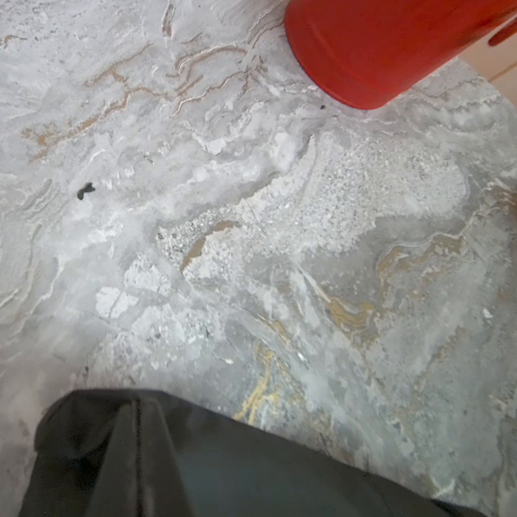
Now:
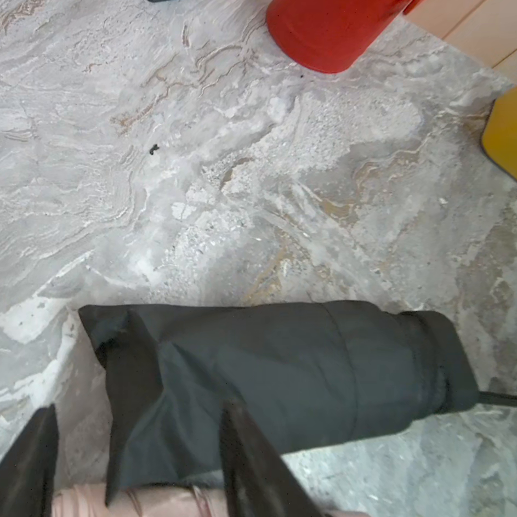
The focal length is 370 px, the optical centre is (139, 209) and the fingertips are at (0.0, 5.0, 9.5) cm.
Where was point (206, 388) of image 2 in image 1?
out of view
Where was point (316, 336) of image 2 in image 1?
out of view
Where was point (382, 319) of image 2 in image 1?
out of view
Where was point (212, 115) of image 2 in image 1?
[189, 146]
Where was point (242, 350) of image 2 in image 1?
out of view
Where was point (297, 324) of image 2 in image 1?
out of view
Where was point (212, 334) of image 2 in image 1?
out of view
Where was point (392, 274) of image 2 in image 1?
[416, 429]
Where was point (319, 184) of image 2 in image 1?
[330, 274]
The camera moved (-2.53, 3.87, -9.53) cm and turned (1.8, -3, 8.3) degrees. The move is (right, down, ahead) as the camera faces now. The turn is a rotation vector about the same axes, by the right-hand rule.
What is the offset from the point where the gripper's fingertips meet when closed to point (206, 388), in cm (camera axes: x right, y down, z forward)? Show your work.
In image 1: out of view, so can't triangulate
Estimated depth ≈ 16.4 cm
Right of the camera ≈ 3.0 cm
Down from the camera ≈ 7.4 cm
Offset = (right, down, depth) - fingertips = (3.0, 7.4, 16.4) - (0.0, 5.0, 9.5) = (3.0, 2.4, 6.9) cm
Between the fingers? no
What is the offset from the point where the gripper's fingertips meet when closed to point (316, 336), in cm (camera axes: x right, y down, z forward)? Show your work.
In image 1: out of view, so can't triangulate
Estimated depth ≈ 18.8 cm
Right of the camera ≈ 9.0 cm
Down from the camera ≈ 6.1 cm
Offset = (right, down, depth) - fingertips = (9.0, 6.1, 18.8) - (0.0, 5.0, 9.5) = (9.0, 1.1, 9.3) cm
Between the fingers? no
